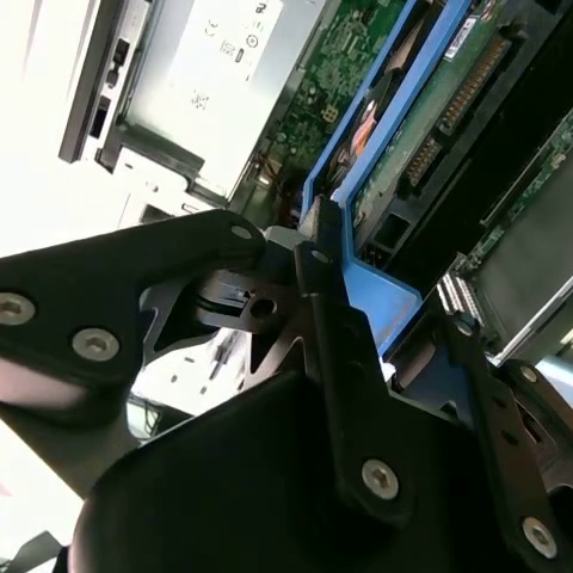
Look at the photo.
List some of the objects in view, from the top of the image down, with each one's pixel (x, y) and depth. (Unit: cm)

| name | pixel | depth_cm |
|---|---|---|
| green circuit board | [476, 49] | 11.9 |
| green circuit board | [334, 71] | 40.1 |
| gray metal panel | [184, 94] | 27.8 |
| blue plastic bracket | [389, 303] | 13.2 |

